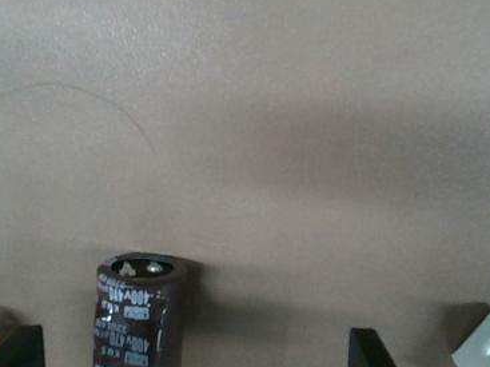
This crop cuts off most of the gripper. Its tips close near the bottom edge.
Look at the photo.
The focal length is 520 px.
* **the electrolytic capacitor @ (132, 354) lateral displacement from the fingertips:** 0.8 in left
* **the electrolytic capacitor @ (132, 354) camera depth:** 6.5 in
